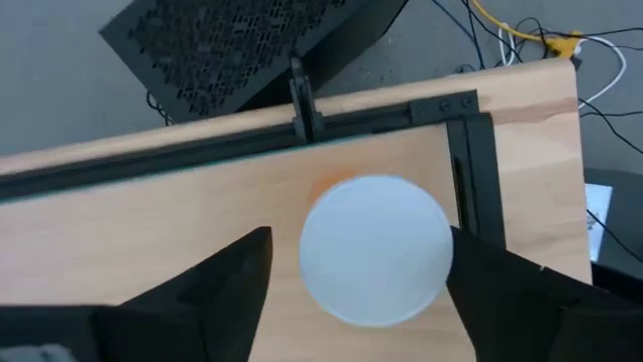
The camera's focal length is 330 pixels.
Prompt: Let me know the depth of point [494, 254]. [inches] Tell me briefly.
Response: The camera is separated from point [494, 254] by 3.2in.

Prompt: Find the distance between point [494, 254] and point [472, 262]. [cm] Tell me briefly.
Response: A straight line from point [494, 254] to point [472, 262] would be 0.6cm long.

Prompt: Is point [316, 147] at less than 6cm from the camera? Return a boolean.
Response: false

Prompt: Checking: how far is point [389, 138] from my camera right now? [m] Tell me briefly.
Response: Looking through the camera, point [389, 138] is about 0.150m away.

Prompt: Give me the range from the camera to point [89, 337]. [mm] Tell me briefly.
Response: Point [89, 337] lies at roughly 35mm from the camera.

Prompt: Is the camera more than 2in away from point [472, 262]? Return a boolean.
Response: true

